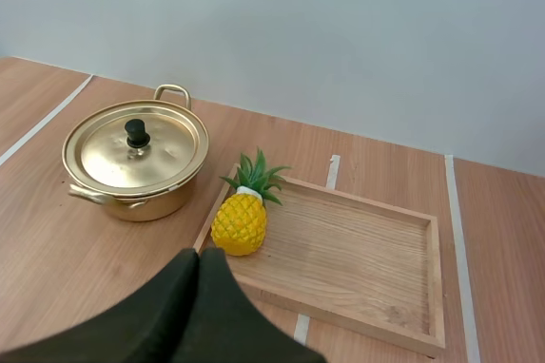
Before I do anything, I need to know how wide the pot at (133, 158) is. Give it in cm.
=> 17
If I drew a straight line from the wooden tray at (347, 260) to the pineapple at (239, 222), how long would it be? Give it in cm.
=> 14
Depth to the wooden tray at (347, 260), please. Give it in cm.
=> 41
